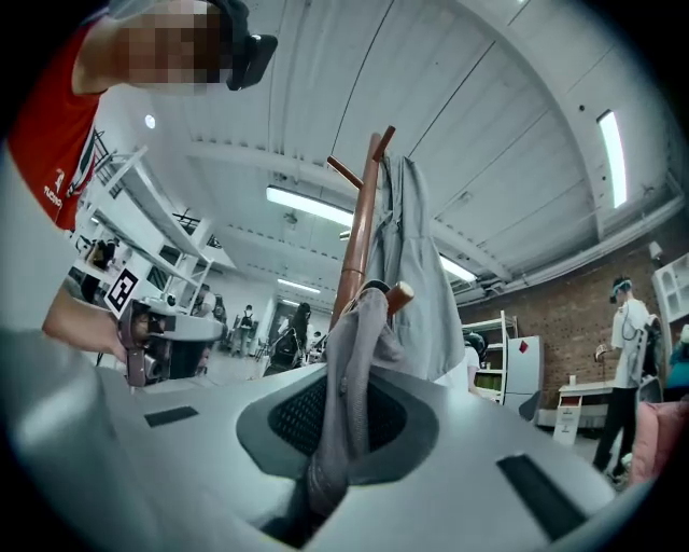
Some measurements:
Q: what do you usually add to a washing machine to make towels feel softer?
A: fabric softener
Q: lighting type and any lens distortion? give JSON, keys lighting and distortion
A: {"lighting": "bright ceiling strip lights", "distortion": "strong fisheye"}
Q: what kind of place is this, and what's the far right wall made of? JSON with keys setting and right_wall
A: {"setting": "large indoor workspace", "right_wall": "brick"}
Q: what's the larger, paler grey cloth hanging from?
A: a wooden coat stand
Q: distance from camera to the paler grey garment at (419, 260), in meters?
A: 0.23 m from the camera.
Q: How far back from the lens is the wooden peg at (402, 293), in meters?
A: That's 0.12 m.
